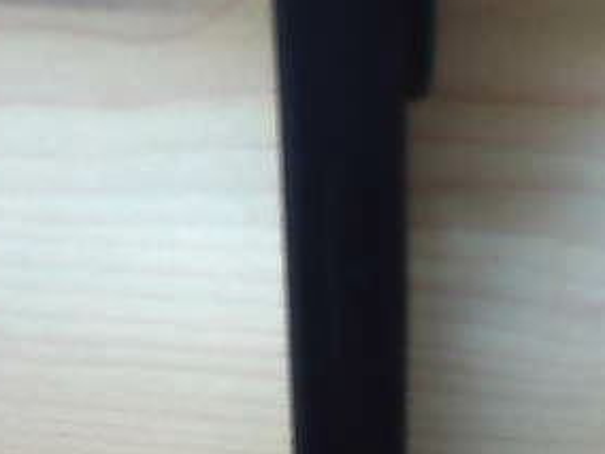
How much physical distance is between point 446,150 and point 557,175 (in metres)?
0.019

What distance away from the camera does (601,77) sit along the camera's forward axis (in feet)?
0.487

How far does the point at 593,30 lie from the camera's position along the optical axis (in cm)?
14.6

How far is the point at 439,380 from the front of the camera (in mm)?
172

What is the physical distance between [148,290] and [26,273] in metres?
0.021

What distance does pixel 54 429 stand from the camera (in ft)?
0.622

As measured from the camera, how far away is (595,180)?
15.4 centimetres

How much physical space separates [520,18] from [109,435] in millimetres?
106

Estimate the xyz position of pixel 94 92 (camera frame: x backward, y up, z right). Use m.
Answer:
(-0.166, 0.022, -0.033)

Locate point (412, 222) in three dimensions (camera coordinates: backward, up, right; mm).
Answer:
(-163, 1, 18)

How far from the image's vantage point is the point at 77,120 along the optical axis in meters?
0.168

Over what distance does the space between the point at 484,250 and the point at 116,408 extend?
7.4 cm

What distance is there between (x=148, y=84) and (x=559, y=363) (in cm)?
8.4

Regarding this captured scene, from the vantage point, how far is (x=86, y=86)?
0.166 metres

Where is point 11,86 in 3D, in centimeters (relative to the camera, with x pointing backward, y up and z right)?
(-16.8, 2.3, -4.7)

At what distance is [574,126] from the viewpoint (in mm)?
152

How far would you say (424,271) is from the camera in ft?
0.544
